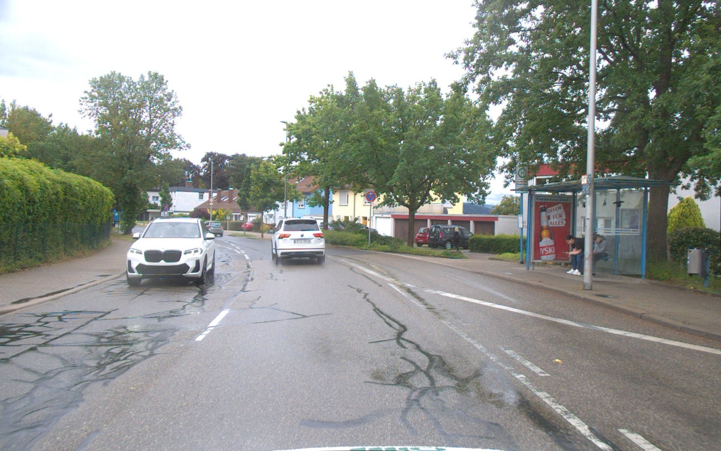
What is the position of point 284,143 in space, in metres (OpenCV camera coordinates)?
(-6.26, -5.71, 46.33)

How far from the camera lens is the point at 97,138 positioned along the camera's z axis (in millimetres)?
46668

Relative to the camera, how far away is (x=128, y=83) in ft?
154

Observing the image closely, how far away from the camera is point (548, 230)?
737 inches

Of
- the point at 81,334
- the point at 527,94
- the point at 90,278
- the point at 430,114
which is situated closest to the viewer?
the point at 81,334

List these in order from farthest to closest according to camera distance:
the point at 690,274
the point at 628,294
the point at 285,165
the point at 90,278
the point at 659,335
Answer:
the point at 285,165
the point at 90,278
the point at 690,274
the point at 628,294
the point at 659,335

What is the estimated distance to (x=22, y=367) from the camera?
21.3 ft

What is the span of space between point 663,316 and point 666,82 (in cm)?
928

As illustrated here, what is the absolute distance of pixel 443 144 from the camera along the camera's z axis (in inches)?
1344

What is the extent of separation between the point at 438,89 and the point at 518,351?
86.8 feet

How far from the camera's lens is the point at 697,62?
43.6ft

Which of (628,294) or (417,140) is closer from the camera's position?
(628,294)

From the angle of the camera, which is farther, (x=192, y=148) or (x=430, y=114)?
(x=192, y=148)

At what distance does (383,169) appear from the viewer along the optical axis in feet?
109

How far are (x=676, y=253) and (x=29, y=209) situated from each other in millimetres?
18549

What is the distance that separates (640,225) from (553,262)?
473 centimetres

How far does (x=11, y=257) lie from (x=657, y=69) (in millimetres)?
18653

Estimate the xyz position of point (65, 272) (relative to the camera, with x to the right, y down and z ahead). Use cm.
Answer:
(-901, 143, 1812)

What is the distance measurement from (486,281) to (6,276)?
12.5 meters

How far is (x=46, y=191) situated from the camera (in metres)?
19.4

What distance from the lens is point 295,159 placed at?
4348 centimetres

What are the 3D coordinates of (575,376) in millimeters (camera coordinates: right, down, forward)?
(2113, 1485, 6130)

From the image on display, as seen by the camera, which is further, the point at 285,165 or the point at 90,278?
the point at 285,165
